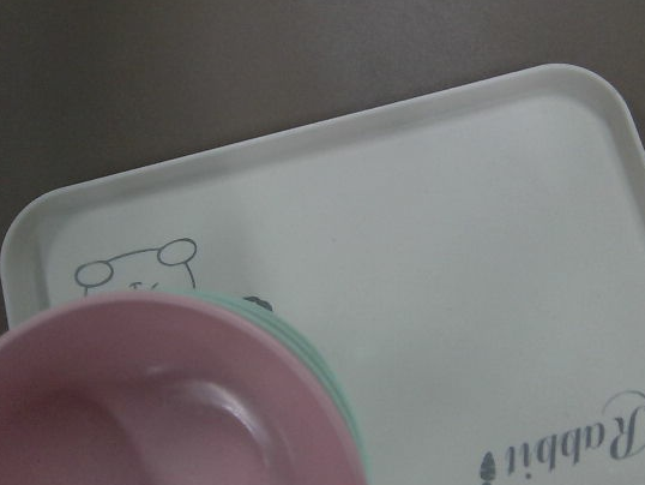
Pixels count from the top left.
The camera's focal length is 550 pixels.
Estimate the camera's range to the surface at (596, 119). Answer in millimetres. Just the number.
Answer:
274
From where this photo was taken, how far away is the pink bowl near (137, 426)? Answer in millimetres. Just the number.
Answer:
212
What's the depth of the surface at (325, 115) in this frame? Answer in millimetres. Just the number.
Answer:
278
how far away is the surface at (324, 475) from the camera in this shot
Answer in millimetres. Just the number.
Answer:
193
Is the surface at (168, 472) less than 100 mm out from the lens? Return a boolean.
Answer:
false
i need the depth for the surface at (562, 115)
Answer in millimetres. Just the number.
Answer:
275
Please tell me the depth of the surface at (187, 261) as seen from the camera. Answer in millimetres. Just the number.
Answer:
267
